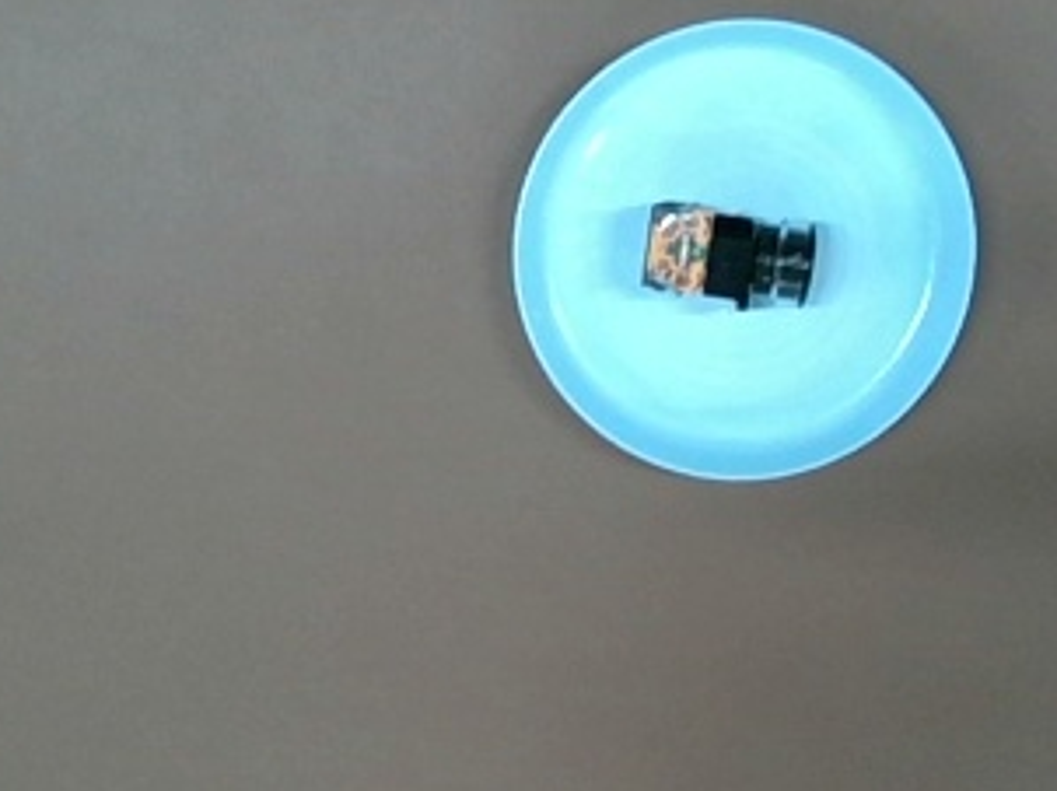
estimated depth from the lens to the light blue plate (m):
0.547
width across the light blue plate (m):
0.185
